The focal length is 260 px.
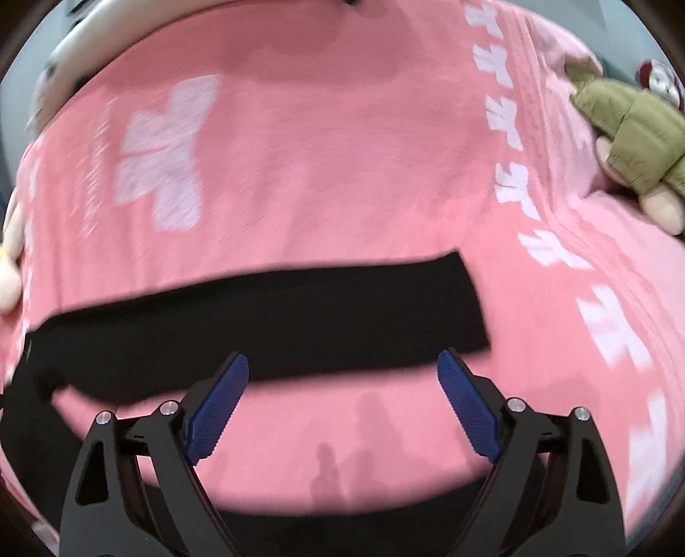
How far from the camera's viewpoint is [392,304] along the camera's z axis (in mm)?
228

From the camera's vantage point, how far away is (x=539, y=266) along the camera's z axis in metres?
0.24

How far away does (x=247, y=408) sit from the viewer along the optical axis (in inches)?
7.30

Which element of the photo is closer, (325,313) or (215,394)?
(215,394)

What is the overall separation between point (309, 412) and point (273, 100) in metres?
0.42

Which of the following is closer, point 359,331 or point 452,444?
point 452,444

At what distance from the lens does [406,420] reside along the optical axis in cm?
15.7

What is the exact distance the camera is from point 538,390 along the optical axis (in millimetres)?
141

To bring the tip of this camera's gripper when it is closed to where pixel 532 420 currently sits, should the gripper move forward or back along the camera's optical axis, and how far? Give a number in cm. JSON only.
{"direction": "back", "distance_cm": 7.2}

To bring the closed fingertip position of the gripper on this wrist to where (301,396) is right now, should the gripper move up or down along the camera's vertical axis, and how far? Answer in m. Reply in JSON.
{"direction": "down", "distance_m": 0.054}

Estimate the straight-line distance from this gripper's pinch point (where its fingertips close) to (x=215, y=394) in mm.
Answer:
67

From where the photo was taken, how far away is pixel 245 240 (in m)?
0.33

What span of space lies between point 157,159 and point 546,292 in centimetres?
59.3

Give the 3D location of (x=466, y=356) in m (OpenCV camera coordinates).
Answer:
(0.098, 0.061, 0.183)

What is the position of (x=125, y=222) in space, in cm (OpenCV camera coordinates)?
(-38.8, -10.1, 35.1)

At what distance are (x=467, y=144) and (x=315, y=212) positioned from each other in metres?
0.28

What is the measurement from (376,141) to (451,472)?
398mm

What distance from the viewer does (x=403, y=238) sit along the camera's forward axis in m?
0.31

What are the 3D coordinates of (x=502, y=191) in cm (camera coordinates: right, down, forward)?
(26.9, -14.5, 36.0)

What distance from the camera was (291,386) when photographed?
0.637 feet

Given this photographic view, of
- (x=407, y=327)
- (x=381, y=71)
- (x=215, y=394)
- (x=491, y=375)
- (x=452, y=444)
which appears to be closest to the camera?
(x=215, y=394)

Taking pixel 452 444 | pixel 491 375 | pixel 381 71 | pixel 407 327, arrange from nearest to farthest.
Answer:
pixel 452 444 → pixel 491 375 → pixel 407 327 → pixel 381 71

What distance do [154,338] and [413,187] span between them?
39.7 centimetres

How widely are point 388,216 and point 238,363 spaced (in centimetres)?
28.5

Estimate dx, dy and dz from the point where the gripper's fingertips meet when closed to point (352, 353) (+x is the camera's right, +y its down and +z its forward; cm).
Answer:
(0.9, 2.2, 7.3)

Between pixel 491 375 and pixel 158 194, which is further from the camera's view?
pixel 158 194

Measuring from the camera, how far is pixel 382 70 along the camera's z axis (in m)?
0.34
